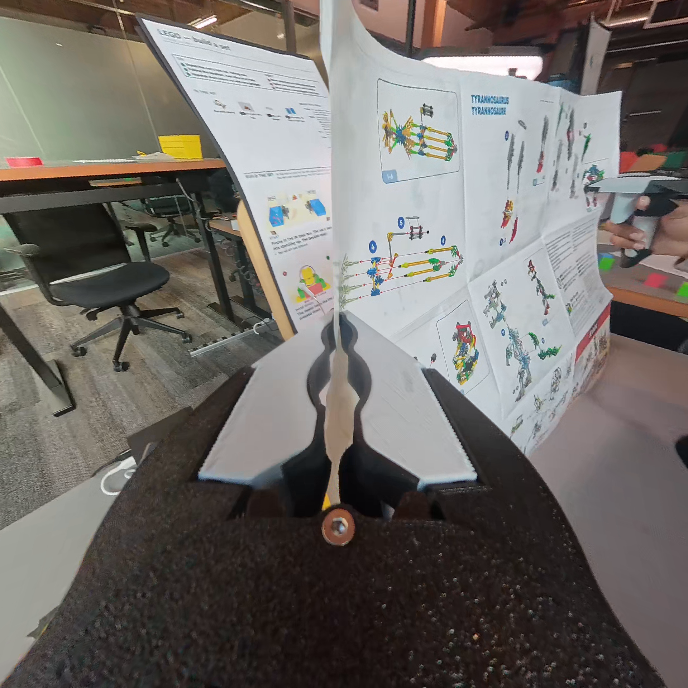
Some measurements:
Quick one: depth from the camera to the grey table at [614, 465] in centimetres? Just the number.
44.0
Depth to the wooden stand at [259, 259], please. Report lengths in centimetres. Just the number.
37.6
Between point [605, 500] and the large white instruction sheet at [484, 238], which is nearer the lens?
large white instruction sheet at [484, 238]
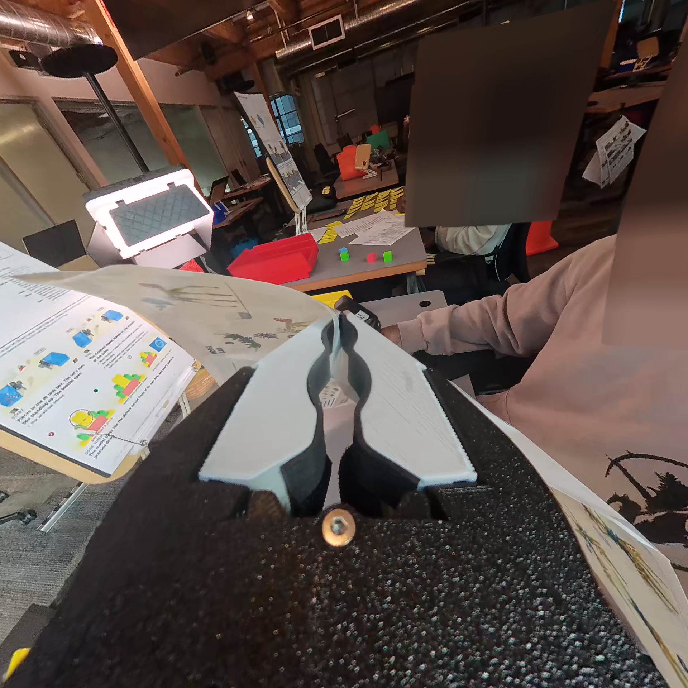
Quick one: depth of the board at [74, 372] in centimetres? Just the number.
47.7
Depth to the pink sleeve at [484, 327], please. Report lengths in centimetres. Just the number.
59.6
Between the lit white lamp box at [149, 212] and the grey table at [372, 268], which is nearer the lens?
lit white lamp box
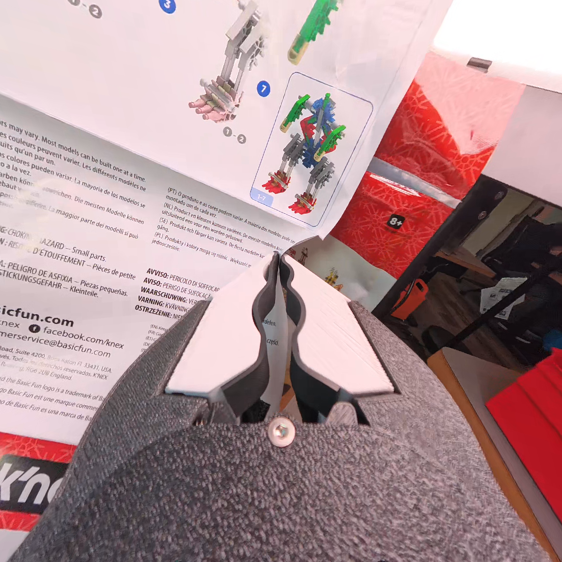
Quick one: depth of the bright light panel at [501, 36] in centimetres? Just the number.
15.6
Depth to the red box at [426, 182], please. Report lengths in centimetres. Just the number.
12.4
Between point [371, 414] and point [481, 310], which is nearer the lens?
point [371, 414]
